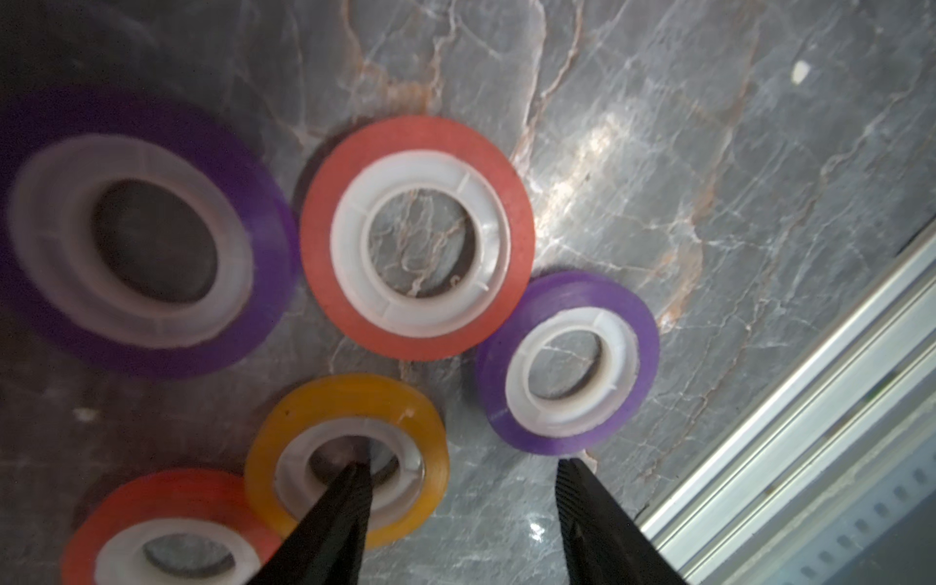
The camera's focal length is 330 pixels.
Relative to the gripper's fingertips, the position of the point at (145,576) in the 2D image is lower.
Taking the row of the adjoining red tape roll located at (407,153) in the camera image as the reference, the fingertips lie below it.
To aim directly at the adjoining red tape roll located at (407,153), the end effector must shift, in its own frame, up.
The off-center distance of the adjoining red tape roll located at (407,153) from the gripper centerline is 0.5 inches left.
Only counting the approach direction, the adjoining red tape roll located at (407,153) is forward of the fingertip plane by 0.3 inches.
